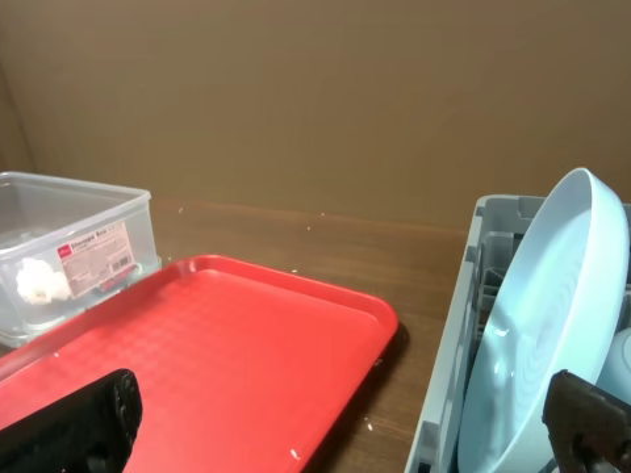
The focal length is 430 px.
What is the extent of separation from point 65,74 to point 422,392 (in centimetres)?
83.7

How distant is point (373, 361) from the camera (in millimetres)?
362

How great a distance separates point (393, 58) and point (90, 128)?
1.989 feet

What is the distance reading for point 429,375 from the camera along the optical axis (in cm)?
35.5

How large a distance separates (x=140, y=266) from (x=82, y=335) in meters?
0.105

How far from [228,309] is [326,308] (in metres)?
0.106

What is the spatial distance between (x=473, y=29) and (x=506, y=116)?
0.376 ft

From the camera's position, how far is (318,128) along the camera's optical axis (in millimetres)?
647

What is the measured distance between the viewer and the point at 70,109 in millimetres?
842

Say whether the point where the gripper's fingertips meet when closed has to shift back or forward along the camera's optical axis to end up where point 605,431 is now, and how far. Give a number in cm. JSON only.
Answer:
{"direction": "back", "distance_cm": 2.3}

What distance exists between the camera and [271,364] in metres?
0.382

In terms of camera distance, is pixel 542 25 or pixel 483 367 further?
pixel 542 25

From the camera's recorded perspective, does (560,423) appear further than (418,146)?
No

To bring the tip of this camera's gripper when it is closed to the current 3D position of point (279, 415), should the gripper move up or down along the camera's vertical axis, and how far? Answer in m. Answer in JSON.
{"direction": "down", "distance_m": 0.103}

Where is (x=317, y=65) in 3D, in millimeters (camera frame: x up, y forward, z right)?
(245, 608, 4)

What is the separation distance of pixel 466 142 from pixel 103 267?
471mm

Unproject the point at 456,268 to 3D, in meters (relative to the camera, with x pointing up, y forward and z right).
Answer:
(-0.039, 0.511, 0.173)

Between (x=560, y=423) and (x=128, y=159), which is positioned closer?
(x=560, y=423)

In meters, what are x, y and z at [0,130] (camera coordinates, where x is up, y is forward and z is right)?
(0.213, 0.894, -0.632)

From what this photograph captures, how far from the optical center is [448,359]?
0.731ft

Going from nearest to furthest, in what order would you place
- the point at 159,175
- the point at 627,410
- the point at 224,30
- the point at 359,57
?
the point at 627,410, the point at 359,57, the point at 224,30, the point at 159,175

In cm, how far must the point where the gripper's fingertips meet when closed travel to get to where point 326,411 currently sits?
25.4

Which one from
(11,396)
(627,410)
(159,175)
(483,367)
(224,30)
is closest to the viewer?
(627,410)

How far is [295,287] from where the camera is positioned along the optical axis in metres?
0.485

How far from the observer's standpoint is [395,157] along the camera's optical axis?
61.7 centimetres

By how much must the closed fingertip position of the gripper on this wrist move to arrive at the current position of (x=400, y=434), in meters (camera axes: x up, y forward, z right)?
(-0.108, 0.209, 0.056)

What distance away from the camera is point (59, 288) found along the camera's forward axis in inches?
17.08
